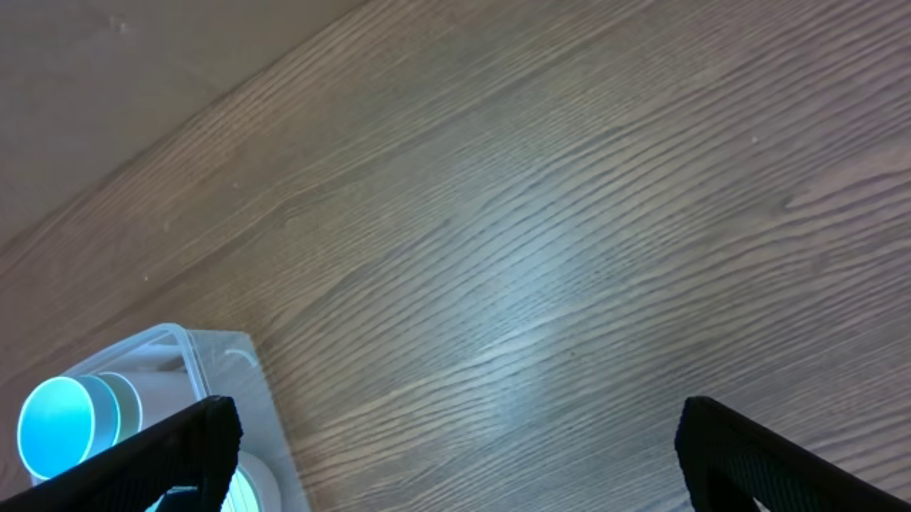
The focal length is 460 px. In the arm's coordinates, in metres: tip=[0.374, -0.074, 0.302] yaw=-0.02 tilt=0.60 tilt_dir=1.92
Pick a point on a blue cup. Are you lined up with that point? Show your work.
Blue cup: at (67, 428)
Where the gripper would land, going straight down: (540, 338)
Error right in the picture ≈ -0.363 m
Error up in the picture ≈ -0.071 m
Picture right, in the arm's axes = (cos(yaw), sin(yaw)) = (cos(-0.02), sin(-0.02)) = (1.000, -0.020)
Picture up, in the arm's axes = (-sin(yaw), cos(yaw)) = (0.020, 1.000)
Move = error right × picture right + error up × picture up = -0.363 × (1.000, -0.020) + (-0.071) × (0.020, 1.000) = (-0.364, -0.064) m
Target = tip + move = (0.374, -0.074) + (-0.364, -0.064) = (0.010, -0.138) m
Length of the move = √((-0.364)² + (-0.064)²) = 0.370 m
Lined up (within 0.02 m)? 0.370 ≥ 0.02, so no
